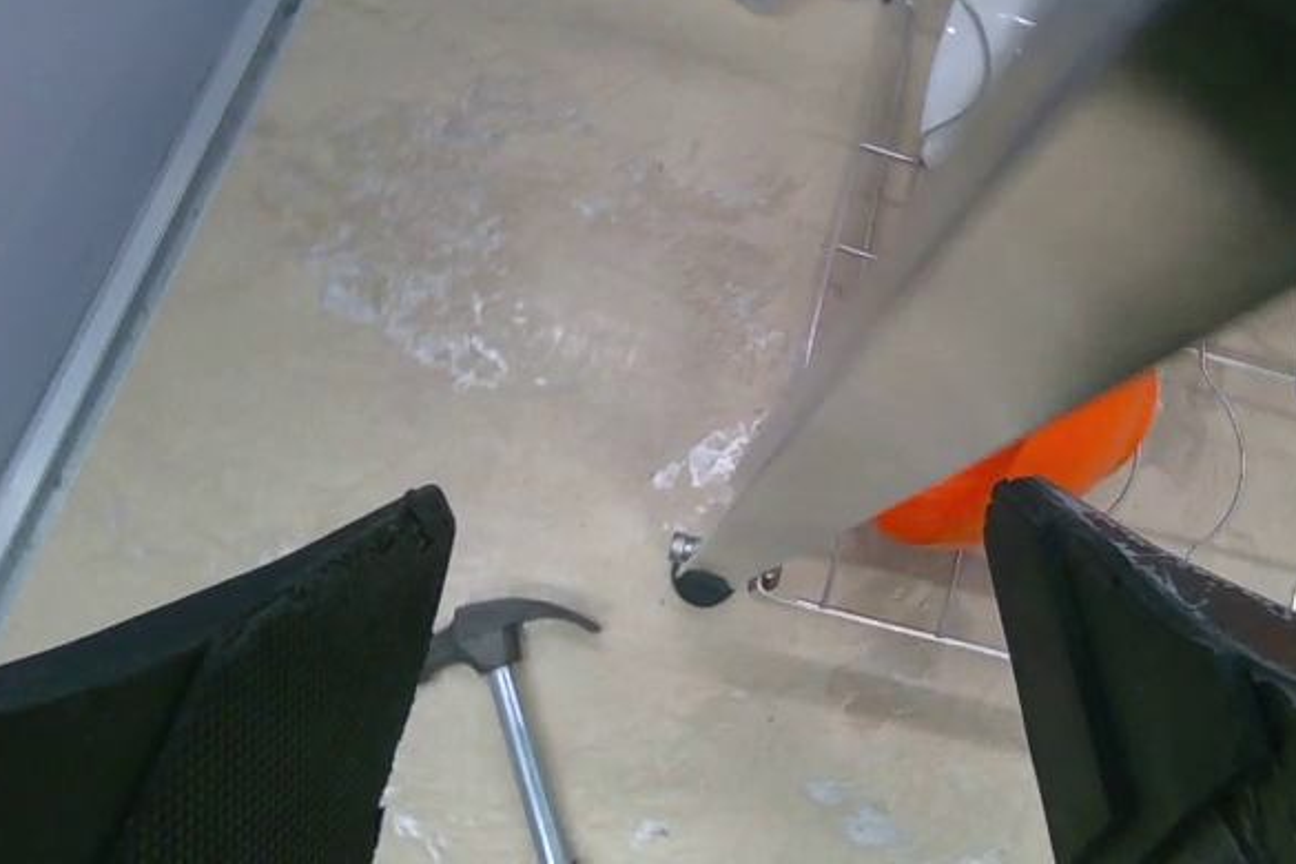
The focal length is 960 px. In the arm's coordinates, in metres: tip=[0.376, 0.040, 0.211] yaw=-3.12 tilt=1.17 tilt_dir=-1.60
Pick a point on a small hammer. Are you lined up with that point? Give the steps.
Small hammer: at (479, 641)
Spot straight below the gripper: (686, 596)
Offset right in the image ≈ -0.065 m
Offset up in the image ≈ -0.017 m
Image right, in the arm's axes = (cos(yaw), sin(yaw)) = (cos(-3.12), sin(-3.12)) = (-1.000, -0.022)
Image up, in the arm's axes = (-sin(yaw), cos(yaw)) = (0.022, -1.000)
Move = offset right × image right + offset up × image up = -0.065 × (-1.000, -0.022) + (-0.017) × (0.022, -1.000) = (0.065, 0.018) m
New position = tip + move = (0.376, 0.040) + (0.065, 0.018) = (0.441, 0.058) m
Length of the move = √(0.065² + 0.018²) = 0.067 m
Lined up (within 0.02 m)? 0.067 ≥ 0.02, so no
